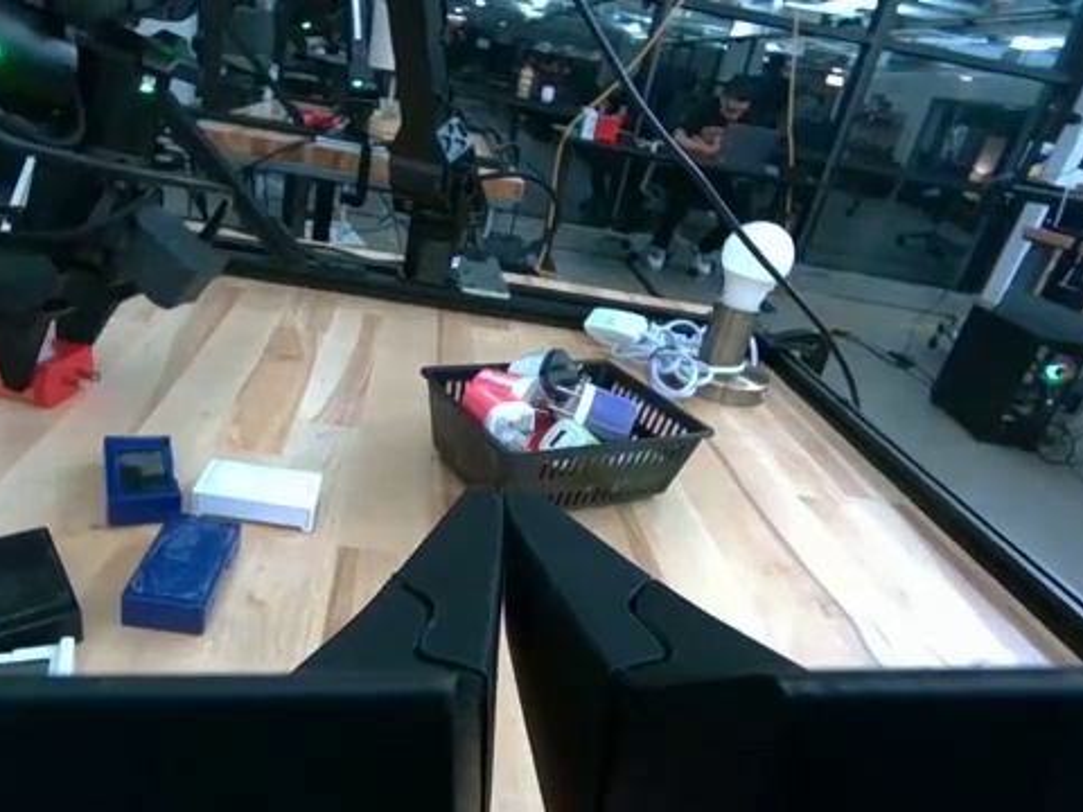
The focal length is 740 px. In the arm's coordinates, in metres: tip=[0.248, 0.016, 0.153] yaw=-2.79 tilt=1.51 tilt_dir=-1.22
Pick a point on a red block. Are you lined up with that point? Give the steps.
Red block: at (66, 371)
Going straight down, the gripper lands: below the picture
Error right in the picture ≈ -0.235 m
Error up in the picture ≈ 0.338 m
Picture right, in the arm's axes = (cos(yaw), sin(yaw)) = (cos(-2.79), sin(-2.79)) = (-0.939, -0.344)
Picture up, in the arm's axes = (-sin(yaw), cos(yaw)) = (0.344, -0.939)
Move = error right * picture right + error up * picture up = -0.235 * (-0.939, -0.344) + 0.338 * (0.344, -0.939) = (0.337, -0.237) m
Goal = tip + move = (0.248, 0.016) + (0.337, -0.237) = (0.585, -0.221) m
Distance to move = sqrt(0.337^2 + (-0.237)^2) = 0.412 m
Lined up (within 0.02 m)? 0.412 >= 0.02, so no
